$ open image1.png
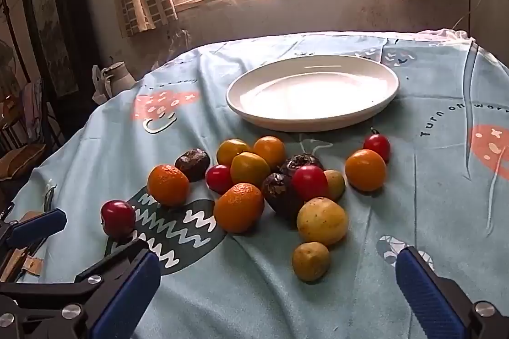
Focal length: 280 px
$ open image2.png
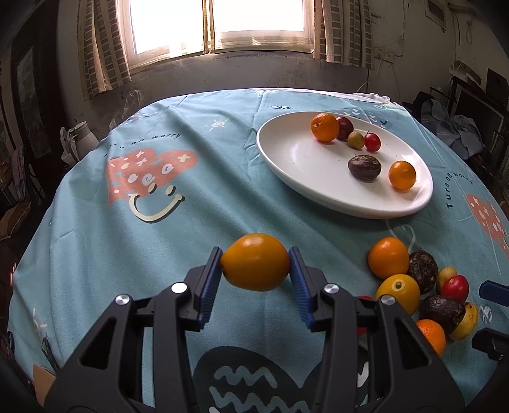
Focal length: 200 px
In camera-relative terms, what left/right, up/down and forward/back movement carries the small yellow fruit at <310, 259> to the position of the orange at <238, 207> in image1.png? left: 5.3 centimeters / up: 3.1 centimeters / forward: 3.8 centimeters
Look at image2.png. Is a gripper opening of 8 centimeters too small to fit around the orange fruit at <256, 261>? no
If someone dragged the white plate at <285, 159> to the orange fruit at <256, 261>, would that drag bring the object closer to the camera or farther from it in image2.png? closer
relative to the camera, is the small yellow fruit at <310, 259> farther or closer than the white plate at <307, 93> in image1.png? closer
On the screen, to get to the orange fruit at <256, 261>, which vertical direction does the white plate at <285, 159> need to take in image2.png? down
